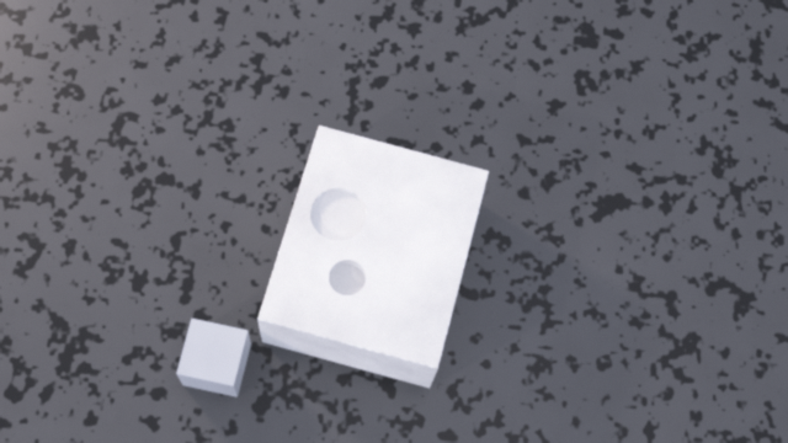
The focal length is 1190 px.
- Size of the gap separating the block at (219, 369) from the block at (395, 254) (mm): 7 millimeters
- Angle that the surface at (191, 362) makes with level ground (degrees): 0°
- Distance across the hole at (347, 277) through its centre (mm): 22 millimeters
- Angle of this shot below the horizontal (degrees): 71°
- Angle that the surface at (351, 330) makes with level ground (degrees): 0°
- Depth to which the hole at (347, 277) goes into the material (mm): 9 millimeters
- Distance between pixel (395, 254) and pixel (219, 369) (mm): 121 millimeters
